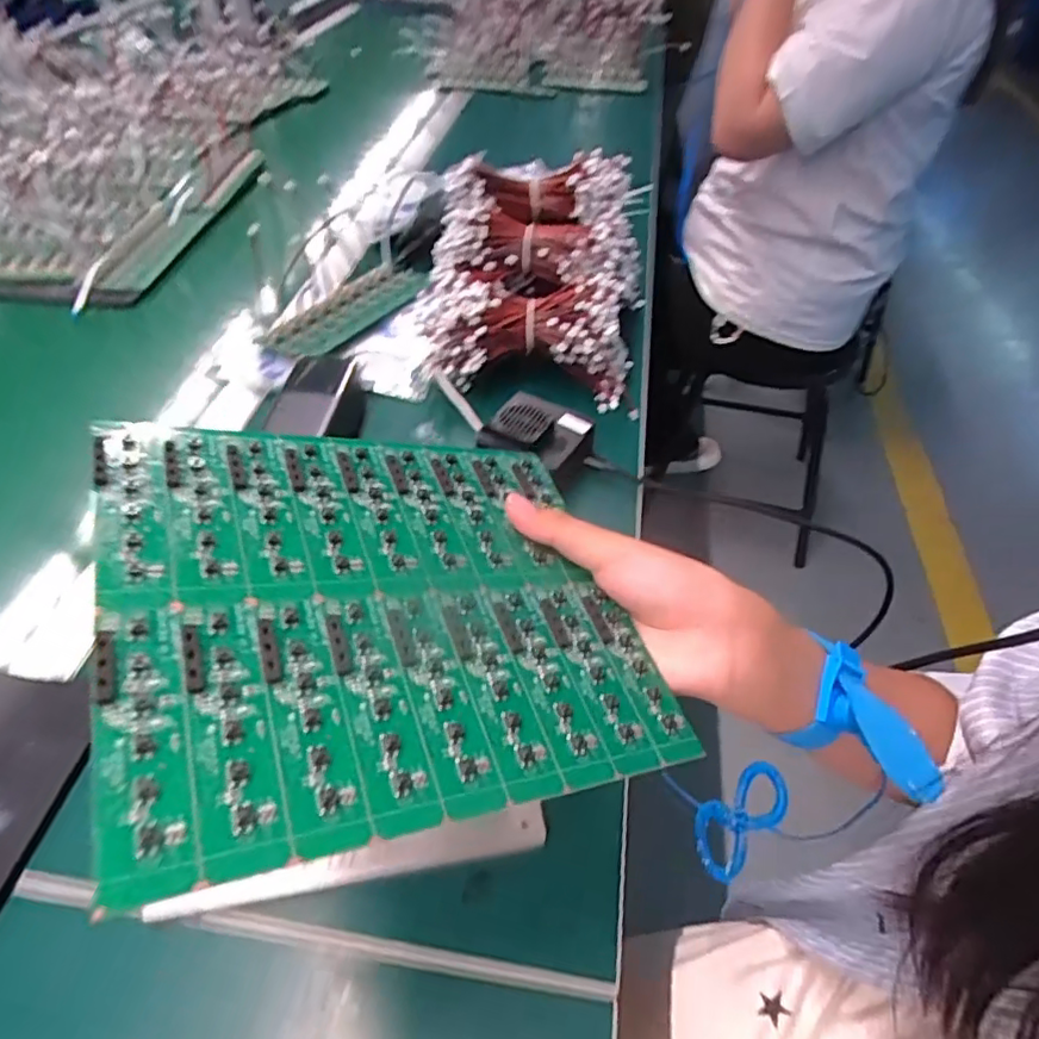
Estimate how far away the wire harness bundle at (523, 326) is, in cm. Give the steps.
Opposite edges: (422, 335), (624, 341)
Real span: about 18.6 cm
Apparent span = sqrt((624 - 422)^2 + (341 - 335)^2) = 202 px
Focal length: about 680 px
Depth = focal length * real span / apparent span = 680 * 18.6 / 202 = 62.6 cm
